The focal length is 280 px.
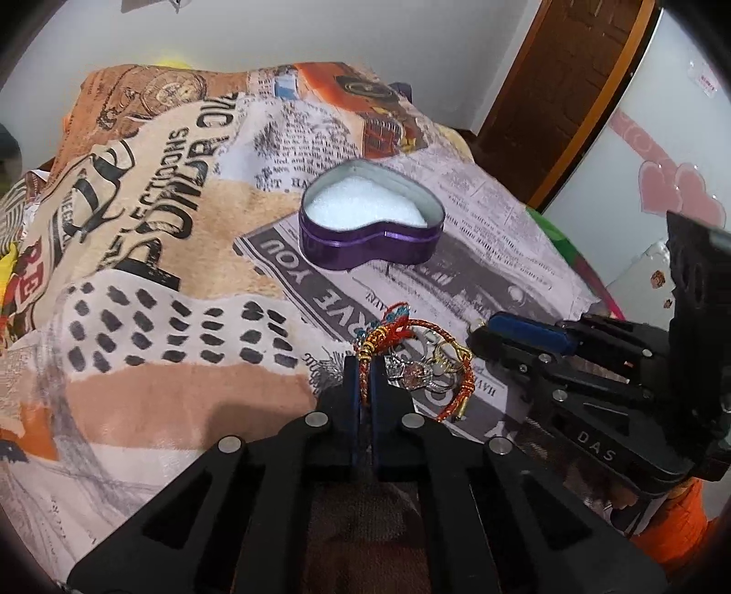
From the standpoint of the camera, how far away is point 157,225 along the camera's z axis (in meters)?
0.13

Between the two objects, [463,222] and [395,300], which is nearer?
[395,300]

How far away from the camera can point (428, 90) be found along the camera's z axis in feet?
4.71

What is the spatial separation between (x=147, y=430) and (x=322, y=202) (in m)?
0.18

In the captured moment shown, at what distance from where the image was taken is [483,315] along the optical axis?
0.583 ft

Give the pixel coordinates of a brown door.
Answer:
(570,92)

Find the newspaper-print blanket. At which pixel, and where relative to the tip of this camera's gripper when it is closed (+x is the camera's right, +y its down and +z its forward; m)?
(136, 228), offset (-0.137, -0.074, -0.008)

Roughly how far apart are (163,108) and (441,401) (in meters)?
0.55

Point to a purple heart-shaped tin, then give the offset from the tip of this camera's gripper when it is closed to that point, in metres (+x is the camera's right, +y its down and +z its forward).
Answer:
(370, 228), offset (0.003, -0.076, 0.040)

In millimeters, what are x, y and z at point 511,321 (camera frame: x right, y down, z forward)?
(90, 17, 158)

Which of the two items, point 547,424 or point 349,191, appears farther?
point 349,191

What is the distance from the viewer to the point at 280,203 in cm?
21.1

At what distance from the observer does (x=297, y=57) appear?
94.6cm

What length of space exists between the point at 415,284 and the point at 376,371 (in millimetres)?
90

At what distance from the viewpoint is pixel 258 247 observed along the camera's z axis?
0.589 feet

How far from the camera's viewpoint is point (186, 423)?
0.08 meters

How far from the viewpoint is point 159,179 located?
0.18 meters

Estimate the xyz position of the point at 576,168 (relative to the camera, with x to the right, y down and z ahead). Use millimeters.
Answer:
(880, -528, 845)

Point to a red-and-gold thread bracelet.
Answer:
[411,327]

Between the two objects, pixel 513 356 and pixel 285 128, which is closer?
pixel 513 356

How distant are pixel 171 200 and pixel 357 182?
0.14 meters
